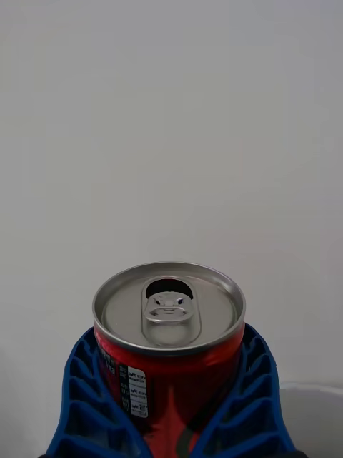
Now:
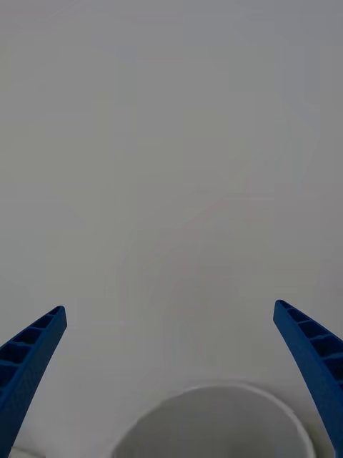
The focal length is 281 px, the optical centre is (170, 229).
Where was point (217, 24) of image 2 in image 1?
out of view
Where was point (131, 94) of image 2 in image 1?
[143, 52]
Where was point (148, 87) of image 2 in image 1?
[163, 41]
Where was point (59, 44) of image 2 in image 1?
[58, 13]
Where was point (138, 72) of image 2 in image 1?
[149, 27]
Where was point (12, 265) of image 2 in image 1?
[20, 266]
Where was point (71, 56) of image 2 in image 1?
[71, 24]
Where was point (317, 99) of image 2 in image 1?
out of view
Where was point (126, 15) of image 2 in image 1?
out of view
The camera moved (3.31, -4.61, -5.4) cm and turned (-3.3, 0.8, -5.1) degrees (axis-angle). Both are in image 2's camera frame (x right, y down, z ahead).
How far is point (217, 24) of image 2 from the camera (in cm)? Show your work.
Same point in image 1: out of view, so can't triangulate
Estimated depth: about 30.9 cm
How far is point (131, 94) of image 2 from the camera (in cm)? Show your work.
Same point in image 1: (143, 52)
Lens distortion: small
Corrected for the turn = (143, 52) rotated by (3.3, -0.8, 5.1) degrees = (155, 26)
Disparity in y = 26 - 94 = -68 px
Pixels from centre = 26 - 229 = -203 px
Depth = (focal length * move down - pixels from centre * move ahead) / disparity = (281 * (-4.61) - (-203) * (-5.4)) / (-68) = (-1295.41 - 1096.2) / (-68) = -2391.61 / (-68) = 35.2 cm
